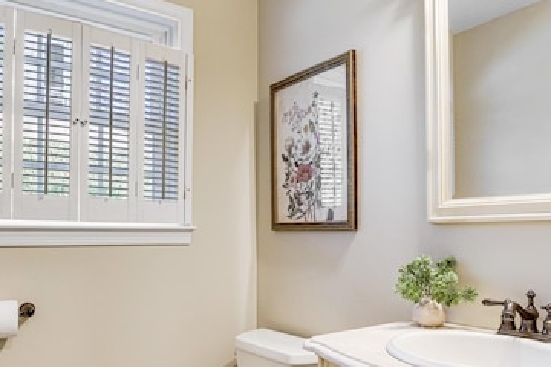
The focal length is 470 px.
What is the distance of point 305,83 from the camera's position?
205cm

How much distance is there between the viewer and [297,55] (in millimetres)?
2129

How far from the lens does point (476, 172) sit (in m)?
1.37

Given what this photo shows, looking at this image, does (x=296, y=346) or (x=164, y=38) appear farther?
(x=164, y=38)

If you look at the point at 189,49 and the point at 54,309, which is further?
the point at 189,49

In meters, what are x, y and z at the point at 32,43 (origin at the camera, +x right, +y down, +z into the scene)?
(-0.87, -0.49, 1.82)

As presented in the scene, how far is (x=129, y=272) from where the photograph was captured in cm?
194

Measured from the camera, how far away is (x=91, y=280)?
1.86m

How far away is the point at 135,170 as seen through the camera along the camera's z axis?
6.53 ft

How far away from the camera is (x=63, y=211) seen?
5.98 ft

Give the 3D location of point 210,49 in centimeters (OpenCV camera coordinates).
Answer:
(-29, -60, 226)

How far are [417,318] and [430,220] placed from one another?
0.31 m

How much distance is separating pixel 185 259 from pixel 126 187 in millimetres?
399

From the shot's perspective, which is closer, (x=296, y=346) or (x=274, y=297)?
(x=296, y=346)

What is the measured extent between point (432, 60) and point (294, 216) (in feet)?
2.86

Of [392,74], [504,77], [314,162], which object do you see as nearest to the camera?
[504,77]

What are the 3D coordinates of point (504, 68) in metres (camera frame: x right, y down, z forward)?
(0.65, -0.32, 1.34)

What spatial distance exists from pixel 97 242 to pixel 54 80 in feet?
2.04

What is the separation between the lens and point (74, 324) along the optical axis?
1809 mm

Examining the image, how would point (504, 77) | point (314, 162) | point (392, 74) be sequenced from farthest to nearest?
point (314, 162), point (392, 74), point (504, 77)

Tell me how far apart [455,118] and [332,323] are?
0.91 m

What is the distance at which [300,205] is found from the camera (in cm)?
201

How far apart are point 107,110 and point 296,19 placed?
0.90 m
